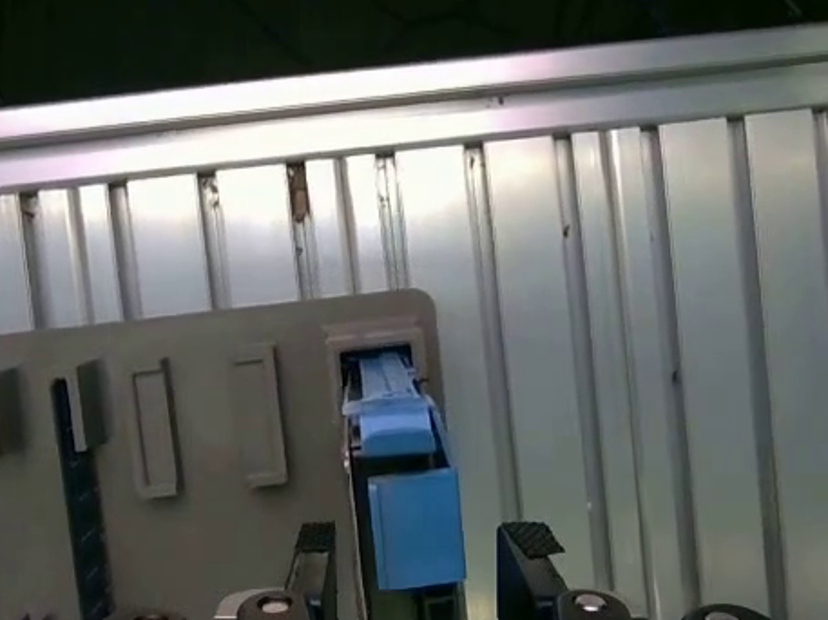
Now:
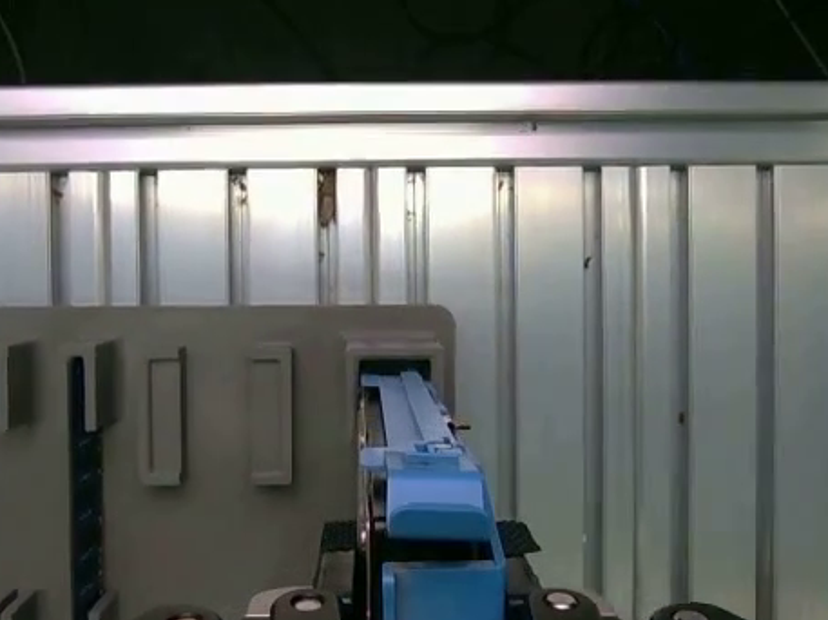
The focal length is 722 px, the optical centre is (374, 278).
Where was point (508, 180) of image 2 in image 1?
[479, 156]
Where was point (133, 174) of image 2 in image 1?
[102, 188]
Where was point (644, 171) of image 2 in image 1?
[614, 134]
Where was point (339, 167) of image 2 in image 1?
[308, 160]
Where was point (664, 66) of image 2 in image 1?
[637, 25]
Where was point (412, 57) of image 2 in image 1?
[384, 41]
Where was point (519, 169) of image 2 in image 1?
[488, 144]
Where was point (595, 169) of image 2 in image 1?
[565, 137]
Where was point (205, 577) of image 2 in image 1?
[215, 582]
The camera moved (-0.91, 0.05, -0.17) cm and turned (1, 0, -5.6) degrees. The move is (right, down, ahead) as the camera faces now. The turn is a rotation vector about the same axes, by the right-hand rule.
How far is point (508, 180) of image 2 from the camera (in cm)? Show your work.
In image 1: (479, 156)
Lens distortion: small
Without the rotation = (479, 156) rotated by (-1, 0, 5.6) degrees = (489, 180)
Parallax in x = 489 - 508 = -19 px
Pixels from centre = 489 - 374 = 115 px
Depth = (focal length * move right - pixels from centre * move ahead) / parallax = (722 * (-0.91) - 115 * (-0.17)) / (-19) = (-657.02 - (-19.55)) / (-19) = -637.47 / (-19) = 33.6 cm
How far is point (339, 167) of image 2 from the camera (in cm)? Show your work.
In image 1: (308, 160)
Lens distortion: small
Without the rotation = (308, 160) rotated by (-1, 0, 5.6) degrees = (319, 167)
Parallax in x = 319 - 339 = -20 px
Pixels from centre = 319 - 374 = -55 px
Depth = (focal length * move right - pixels from centre * move ahead) / parallax = (722 * (-0.91) - (-55) * (-0.17)) / (-20) = (-657.02 - 9.35) / (-20) = -666.37 / (-20) = 33.3 cm
